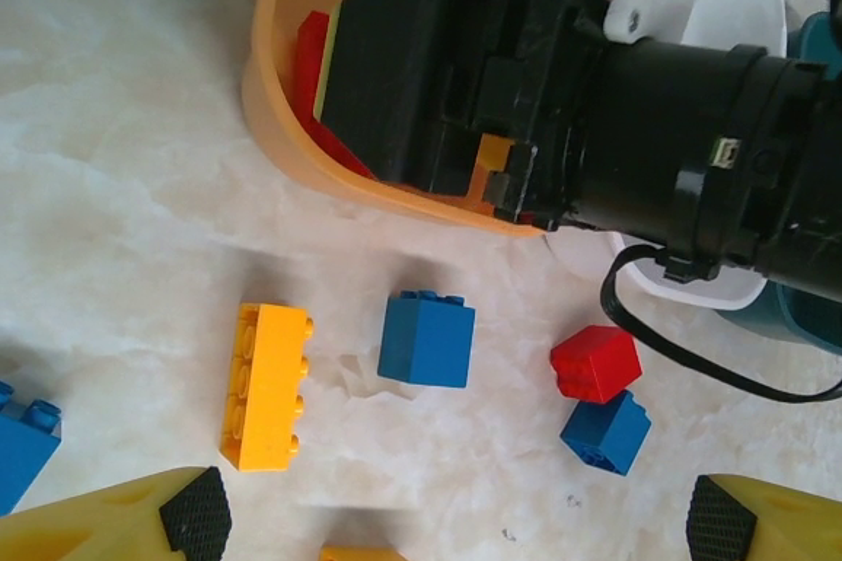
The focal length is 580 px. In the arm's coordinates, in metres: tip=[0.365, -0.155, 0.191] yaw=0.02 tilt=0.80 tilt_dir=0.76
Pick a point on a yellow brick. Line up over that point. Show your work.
Yellow brick: pixel (270, 385)
Where the gripper would land: (200, 389)
Error right in the picture ≈ 0.018 m
Error up in the picture ≈ 0.004 m
Picture right, in the arm's axes = (cos(yaw), sin(yaw)) = (cos(0.02), sin(0.02)) = (1.000, 0.020)
Picture up, in the arm's axes = (-sin(yaw), cos(yaw)) = (-0.020, 1.000)
Move = error right × picture right + error up × picture up = 0.018 × (1.000, 0.020) + 0.004 × (-0.020, 1.000) = (0.018, 0.004) m
Target = tip + move = (0.365, -0.155) + (0.018, 0.004) = (0.383, -0.151) m
Length of the move = √(0.018² + 0.004²) = 0.018 m
Lined up to begin with (within 0.02 m)? 0.018 < 0.02, so yes
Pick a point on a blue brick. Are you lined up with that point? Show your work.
Blue brick: pixel (427, 340)
Where the gripper would land: (200, 389)
Error right in the picture ≈ 0.088 m
Error up in the picture ≈ 0.020 m
Picture right, in the arm's axes = (cos(yaw), sin(yaw)) = (cos(0.02), sin(0.02)) = (1.000, 0.020)
Picture up, in the arm's axes = (-sin(yaw), cos(yaw)) = (-0.020, 1.000)
Move = error right × picture right + error up × picture up = 0.088 × (1.000, 0.020) + 0.020 × (-0.020, 1.000) = (0.088, 0.022) m
Target = tip + move = (0.365, -0.155) + (0.088, 0.022) = (0.453, -0.133) m
Length of the move = √(0.088² + 0.022²) = 0.091 m
Lined up (within 0.02 m)? 0.091 ≥ 0.02, so no
